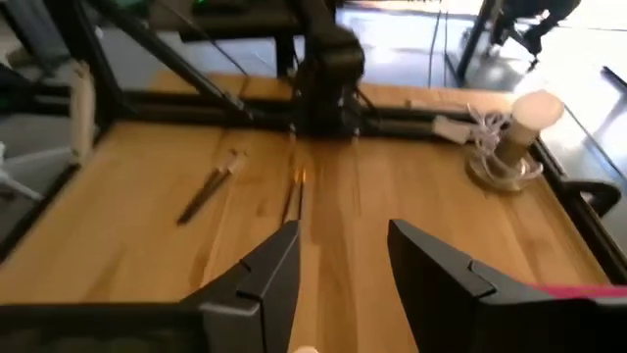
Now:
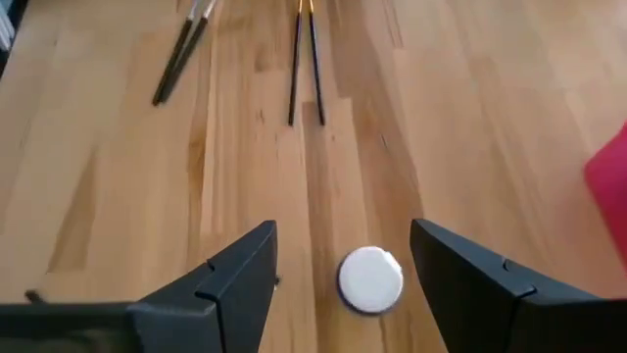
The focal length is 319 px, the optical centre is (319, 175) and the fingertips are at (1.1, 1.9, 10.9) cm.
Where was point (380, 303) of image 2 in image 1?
out of view
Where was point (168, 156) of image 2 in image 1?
[178, 265]
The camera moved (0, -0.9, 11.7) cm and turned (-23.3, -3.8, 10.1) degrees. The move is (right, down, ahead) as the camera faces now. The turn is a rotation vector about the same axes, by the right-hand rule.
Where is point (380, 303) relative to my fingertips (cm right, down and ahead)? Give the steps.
Same point in image 1: out of view, so can't triangulate
Estimated depth ≈ 13.3 cm
Right of the camera = (x - centre x) × depth / focal length = (380 - 319) × 13.3 / 319 = 2.5 cm
Down from the camera = (y - centre y) × depth / focal length = (303 - 175) × 13.3 / 319 = 5.3 cm
Offset = (right, down, depth) - fingertips = (2.5, 5.3, 13.3) - (1.1, 1.9, 10.9) = (1.4, 3.4, 2.4) cm
Between the fingers? no
